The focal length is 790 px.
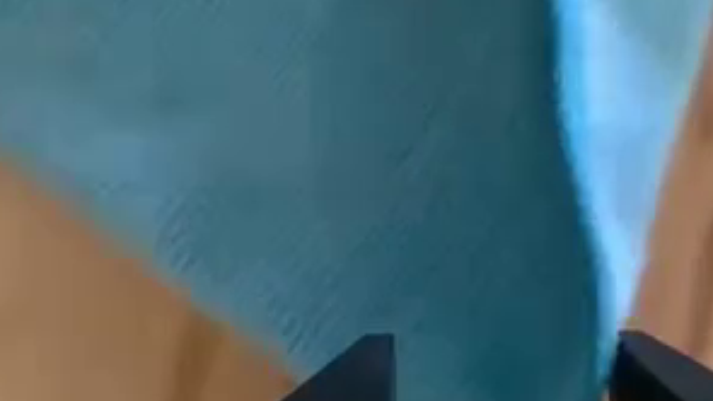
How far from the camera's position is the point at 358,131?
13.1 centimetres

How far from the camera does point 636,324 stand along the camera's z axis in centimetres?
12.5

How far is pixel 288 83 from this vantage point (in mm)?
133

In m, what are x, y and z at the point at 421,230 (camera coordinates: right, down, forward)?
(0.011, 0.005, 0.127)

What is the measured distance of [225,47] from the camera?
13.4 centimetres

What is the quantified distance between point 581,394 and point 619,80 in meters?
0.051

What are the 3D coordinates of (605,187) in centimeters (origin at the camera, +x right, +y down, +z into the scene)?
(4.0, -0.2, 12.3)

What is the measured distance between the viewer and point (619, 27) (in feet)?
0.417

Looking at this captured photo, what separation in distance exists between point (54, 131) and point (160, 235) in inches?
1.02

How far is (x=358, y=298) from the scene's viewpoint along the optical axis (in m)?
0.127

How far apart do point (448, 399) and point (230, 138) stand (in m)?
0.056

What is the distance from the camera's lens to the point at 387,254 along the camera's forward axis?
0.127 metres

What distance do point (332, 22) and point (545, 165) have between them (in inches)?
1.68

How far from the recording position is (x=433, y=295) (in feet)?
0.410

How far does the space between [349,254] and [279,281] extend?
1.2 centimetres

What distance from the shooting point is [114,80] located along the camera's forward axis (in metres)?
0.137

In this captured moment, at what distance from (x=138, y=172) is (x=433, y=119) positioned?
0.050m

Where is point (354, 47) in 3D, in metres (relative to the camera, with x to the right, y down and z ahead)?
(0.000, -0.025, 0.132)
